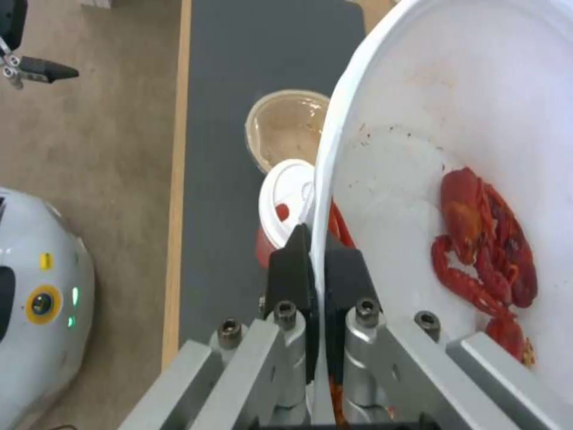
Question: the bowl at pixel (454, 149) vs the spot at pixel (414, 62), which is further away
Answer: the bowl at pixel (454, 149)

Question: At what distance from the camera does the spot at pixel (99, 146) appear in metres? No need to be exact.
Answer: approx. 1.25 m

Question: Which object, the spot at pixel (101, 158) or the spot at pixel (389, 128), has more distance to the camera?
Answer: the spot at pixel (101, 158)

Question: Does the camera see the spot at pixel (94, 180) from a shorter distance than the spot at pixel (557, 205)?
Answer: nope

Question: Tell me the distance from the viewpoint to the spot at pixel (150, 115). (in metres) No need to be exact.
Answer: approx. 1.34 m

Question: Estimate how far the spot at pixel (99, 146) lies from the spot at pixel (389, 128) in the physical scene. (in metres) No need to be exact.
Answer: approx. 1.40 m

